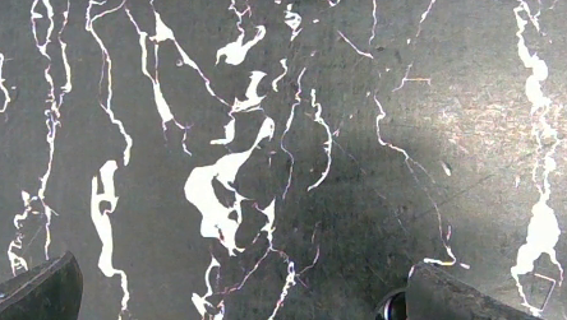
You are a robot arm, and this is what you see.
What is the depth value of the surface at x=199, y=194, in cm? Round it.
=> 23 cm
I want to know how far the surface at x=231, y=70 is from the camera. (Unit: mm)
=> 231 mm
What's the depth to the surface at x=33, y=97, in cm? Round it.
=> 25 cm
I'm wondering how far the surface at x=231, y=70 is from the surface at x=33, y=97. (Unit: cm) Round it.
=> 10 cm
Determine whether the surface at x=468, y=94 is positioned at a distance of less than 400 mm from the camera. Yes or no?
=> yes
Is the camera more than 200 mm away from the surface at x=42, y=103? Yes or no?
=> yes
